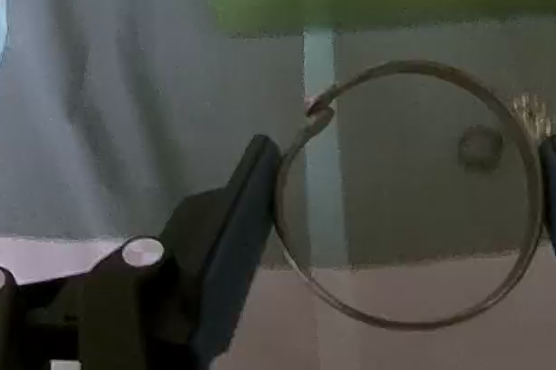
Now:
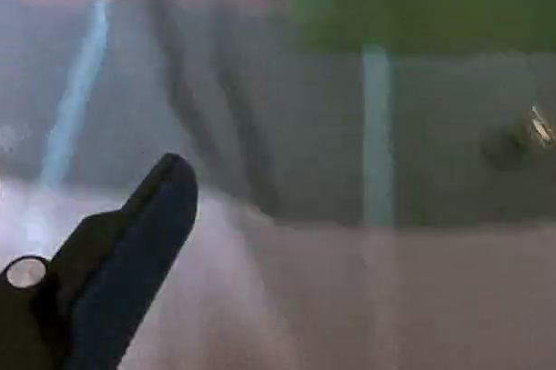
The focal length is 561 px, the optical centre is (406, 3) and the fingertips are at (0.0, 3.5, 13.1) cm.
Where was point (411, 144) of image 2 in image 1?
[363, 147]
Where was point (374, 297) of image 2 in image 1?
[329, 347]
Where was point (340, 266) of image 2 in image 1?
[286, 313]
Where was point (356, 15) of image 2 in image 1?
out of view
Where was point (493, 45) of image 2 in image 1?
[459, 11]
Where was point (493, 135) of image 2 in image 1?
[465, 126]
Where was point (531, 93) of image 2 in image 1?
[509, 69]
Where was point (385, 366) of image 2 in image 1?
out of view
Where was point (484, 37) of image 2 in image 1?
[447, 2]
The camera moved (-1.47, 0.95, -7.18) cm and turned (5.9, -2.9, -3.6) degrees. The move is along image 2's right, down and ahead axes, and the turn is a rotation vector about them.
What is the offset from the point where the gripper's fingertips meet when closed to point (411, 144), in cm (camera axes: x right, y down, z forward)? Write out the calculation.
Match in image 1: (363, 147)
Lens distortion: small
Without the rotation = (363, 147) rotated by (-5.9, 2.9, 3.6) degrees = (379, 208)
Parallax in y = 208 − 144 = 64 px
Pixels from centre = 208 − 3 = 205 px
Depth = (focal length × move down − pixels from centre × move ahead) ÷ parallax = (561 × 0.95 − 205 × (-7.18)) ÷ 64 = (532.95 − (-1471.9)) ÷ 64 = 2004.85 ÷ 64 = 31.3 cm
Right of the camera ≈ 0.3 cm
Down from the camera ≈ 8.1 cm
Offset = (right, down, depth) − fingertips = (0.3, 8.1, 31.3) − (0.0, 3.5, 13.1) = (0.3, 4.6, 18.2) cm
If I closed now, would that point be between the fingertips? no
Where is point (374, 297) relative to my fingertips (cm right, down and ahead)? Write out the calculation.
Match in image 1: (329, 347)
Lens distortion: too large to triangulate
Depth ≈ 24.2 cm
Right of the camera ≈ -1.5 cm
Down from the camera ≈ 14.2 cm
Offset = (right, down, depth) − fingertips = (-1.5, 14.2, 24.2) − (0.0, 3.5, 13.1) = (-1.5, 10.7, 11.1) cm
If I closed now, would that point be between the fingertips? no
